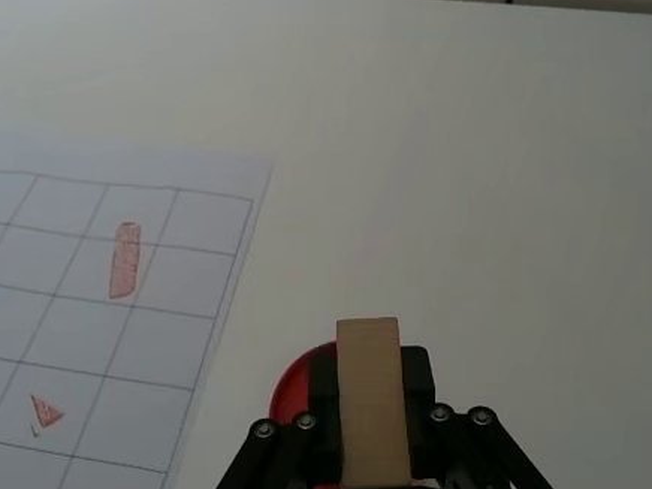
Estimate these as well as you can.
Query: Say the depth of the spot at (591, 56). In cm, please. Reply in plain English.
Result: Close to 34.4 cm.
Query: Say the depth of the spot at (160, 322). In cm, please. Reply in plain English.
Result: Close to 27.7 cm.
Query: Say the depth of the spot at (62, 187). In cm, please. Reply in plain English.
Result: Close to 31.9 cm.
Query: Say the depth of the spot at (168, 48). In cm, please. Reply in plain English.
Result: Close to 36.8 cm.
Query: Say the depth of the spot at (254, 103). In cm, please. Reply in plain English.
Result: Close to 34.2 cm.
Query: Say the depth of the spot at (606, 112). In cm, please. Reply in plain English.
Result: Close to 32.3 cm.
